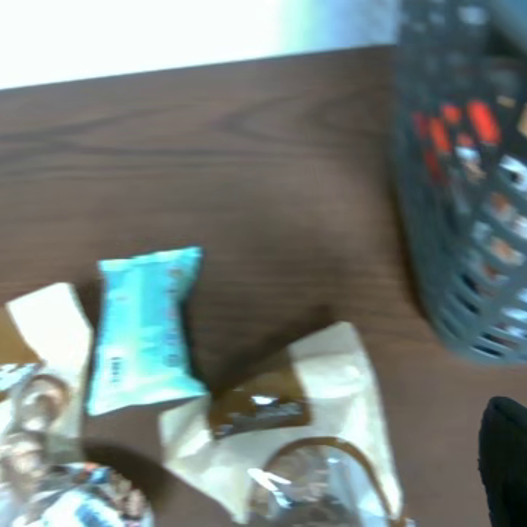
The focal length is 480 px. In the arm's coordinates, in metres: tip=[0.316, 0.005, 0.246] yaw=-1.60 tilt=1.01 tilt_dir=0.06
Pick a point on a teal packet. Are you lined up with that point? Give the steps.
Teal packet: at (142, 375)
Where the gripper would land if lowered straight down: (260, 510)
Error right in the image: about -0.082 m
Error up in the image: about 0.089 m
Image right, in the arm's axes = (cos(yaw), sin(yaw)) = (cos(-1.60), sin(-1.60)) = (-0.029, -1.000)
Image up, in the arm's axes = (-sin(yaw), cos(yaw)) = (1.000, -0.029)
Move = error right * image right + error up * image up = -0.082 * (-0.029, -1.000) + 0.089 * (1.000, -0.029) = (0.091, 0.079) m
Goal = tip + move = (0.316, 0.005) + (0.091, 0.079) = (0.407, 0.084) m
Length of the move = sqrt(0.091^2 + 0.079^2) = 0.121 m
Lined up (within 0.02 m)? 0.121 >= 0.02, so no
